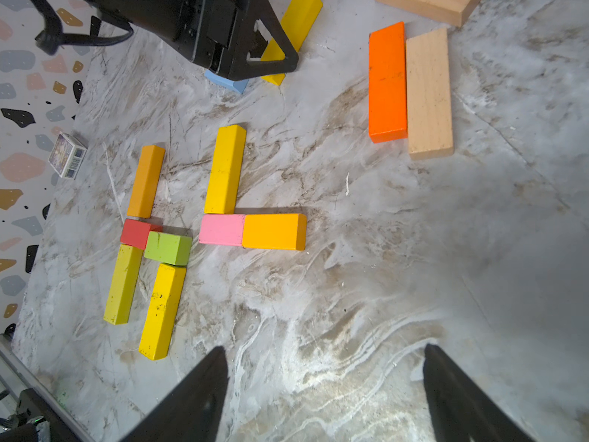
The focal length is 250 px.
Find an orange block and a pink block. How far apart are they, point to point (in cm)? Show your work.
Orange block: at (388, 55), depth ≈ 20.2 cm
Pink block: at (220, 232), depth ≈ 24.8 cm
Offset across the image ≈ 20.4 cm
Depth offset = 24.8 − 20.2 = 4.6 cm
Straight-line distance = √(offset across the image² + depth offset²) = √(20.4² + 4.6²) = 20.9 cm
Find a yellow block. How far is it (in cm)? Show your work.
Position in the image: (220, 200)
Edge pixels: (218, 213), (234, 125)
Size in pixels = √((234 − 218)² + (213 − 125)²) = 89 px
True size ≈ 8.9 cm
Depth = focal length × true size ÷ size in pixels = 250 × 8.9 ÷ 89 = 25.0 cm
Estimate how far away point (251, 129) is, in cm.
27.7
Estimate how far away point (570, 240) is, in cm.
14.5
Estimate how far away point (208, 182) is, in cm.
29.4
